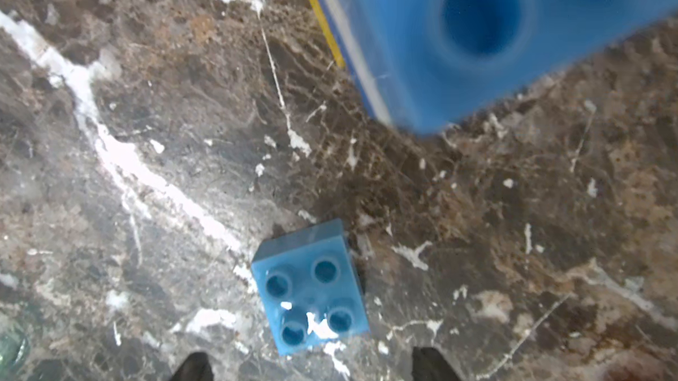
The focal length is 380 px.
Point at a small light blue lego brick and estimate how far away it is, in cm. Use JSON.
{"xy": [305, 273], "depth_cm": 12.5}
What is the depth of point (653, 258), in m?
0.138
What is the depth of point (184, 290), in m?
0.148
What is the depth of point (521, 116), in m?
0.134
